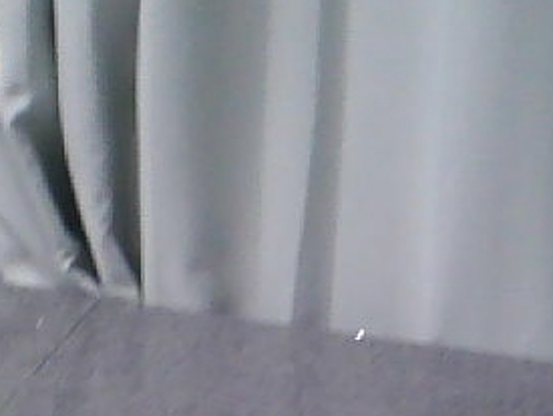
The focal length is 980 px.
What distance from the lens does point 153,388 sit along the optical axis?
0.587 metres

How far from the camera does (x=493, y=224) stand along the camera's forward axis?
60.2cm

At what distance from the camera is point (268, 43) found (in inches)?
24.76

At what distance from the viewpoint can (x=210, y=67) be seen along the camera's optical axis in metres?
0.622

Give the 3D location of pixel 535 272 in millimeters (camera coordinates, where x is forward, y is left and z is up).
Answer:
(610, -161, -40)

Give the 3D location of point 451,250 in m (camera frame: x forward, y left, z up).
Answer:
(0.615, -0.110, -0.027)

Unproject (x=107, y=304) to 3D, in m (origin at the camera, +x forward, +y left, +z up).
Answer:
(0.683, 0.117, -0.067)

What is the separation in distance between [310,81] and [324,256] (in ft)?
0.405

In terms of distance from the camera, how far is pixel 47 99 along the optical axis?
63.4cm

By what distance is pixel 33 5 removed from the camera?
23.94 inches

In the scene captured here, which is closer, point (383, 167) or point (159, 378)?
point (159, 378)

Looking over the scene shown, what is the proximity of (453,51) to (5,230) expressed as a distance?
1.113ft

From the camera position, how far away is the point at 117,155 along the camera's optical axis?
64.8 centimetres

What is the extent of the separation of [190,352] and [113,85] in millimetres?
177

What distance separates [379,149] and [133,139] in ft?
0.527

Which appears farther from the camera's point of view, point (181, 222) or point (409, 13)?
point (181, 222)

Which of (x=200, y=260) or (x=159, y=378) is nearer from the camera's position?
(x=159, y=378)

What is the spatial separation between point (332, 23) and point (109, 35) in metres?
0.139

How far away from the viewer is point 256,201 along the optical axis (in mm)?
666

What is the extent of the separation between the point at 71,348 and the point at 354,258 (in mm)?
197

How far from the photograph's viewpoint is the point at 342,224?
665 millimetres
